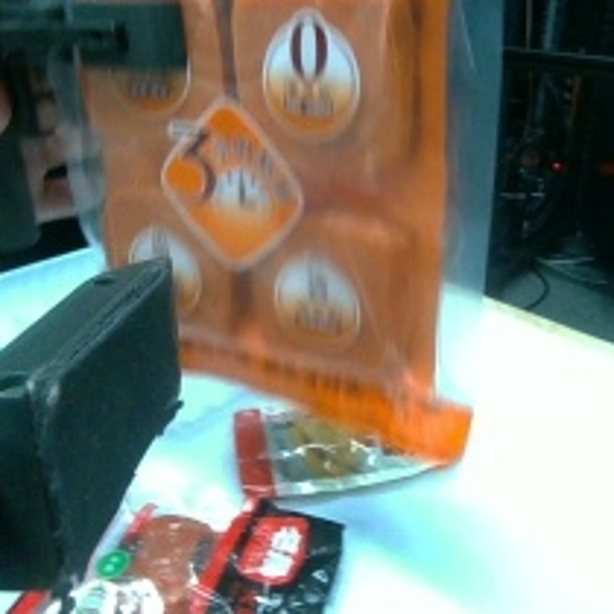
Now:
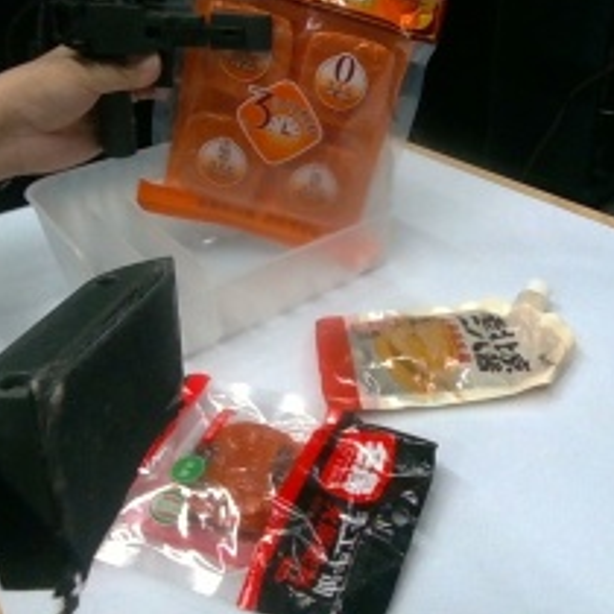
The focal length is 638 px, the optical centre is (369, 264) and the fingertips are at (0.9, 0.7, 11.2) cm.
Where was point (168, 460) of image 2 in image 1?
[95, 557]
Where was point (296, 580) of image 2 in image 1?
out of view
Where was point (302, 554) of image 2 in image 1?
out of view
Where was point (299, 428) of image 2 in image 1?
[219, 517]
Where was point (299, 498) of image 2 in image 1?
[219, 585]
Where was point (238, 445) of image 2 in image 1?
[161, 538]
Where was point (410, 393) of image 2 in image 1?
[321, 478]
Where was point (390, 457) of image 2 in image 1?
[303, 540]
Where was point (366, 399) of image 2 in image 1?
[281, 486]
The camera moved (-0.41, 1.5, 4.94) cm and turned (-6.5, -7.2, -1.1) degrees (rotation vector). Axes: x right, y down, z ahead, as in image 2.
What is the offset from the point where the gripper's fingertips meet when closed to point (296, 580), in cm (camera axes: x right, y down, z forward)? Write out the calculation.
Same point in image 1: out of view, so can't triangulate
Depth: about 26.8 cm
Right of the camera = (x - centre x) * depth / focal length = (296 - 369) * 26.8 / 638 = -3.1 cm
Down from the camera = (y - centre y) * depth / focal length = (580 - 264) * 26.8 / 638 = 13.3 cm
From the fingertips = (right, down, depth) - fingertips = (-3.1, 13.3, 26.8) - (0.9, 0.7, 11.2) = (-4.0, 12.6, 15.6) cm
Between the fingers? no
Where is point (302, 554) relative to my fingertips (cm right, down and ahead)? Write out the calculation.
Same point in image 1: out of view, so can't triangulate
Depth: about 27.8 cm
Right of the camera = (x - centre x) * depth / focal length = (302 - 369) * 27.8 / 638 = -2.9 cm
Down from the camera = (y - centre y) * depth / focal length = (554 - 264) * 27.8 / 638 = 12.6 cm
From the fingertips = (right, down, depth) - fingertips = (-2.9, 12.6, 27.8) - (0.9, 0.7, 11.2) = (-3.8, 11.9, 16.6) cm
Between the fingers? no
